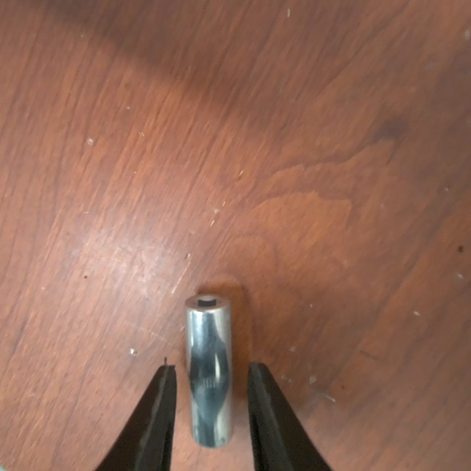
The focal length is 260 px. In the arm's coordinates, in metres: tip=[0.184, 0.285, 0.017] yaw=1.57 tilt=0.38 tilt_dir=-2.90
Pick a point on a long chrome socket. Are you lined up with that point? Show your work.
Long chrome socket: at (207, 309)
Spot straight below the gripper: (216, 382)
Offset right in the picture ≈ -0.003 m
Offset up in the picture ≈ 0.026 m
Picture right, in the arm's axes = (cos(yaw), sin(yaw)) = (cos(1.57), sin(1.57)) = (0.001, 1.000)
Picture up, in the arm's axes = (-sin(yaw), cos(yaw)) = (-1.000, 0.001)
Move = offset right × picture right + offset up × picture up = -0.003 × (0.001, 1.000) + 0.026 × (-1.000, 0.001) = (-0.026, -0.003) m
New position = tip + move = (0.184, 0.285) + (-0.026, -0.003) = (0.158, 0.282) m
Length of the move = √((-0.026)² + (-0.003)²) = 0.026 m
Lined up (within 0.02 m)? 0.026 ≥ 0.02, so no
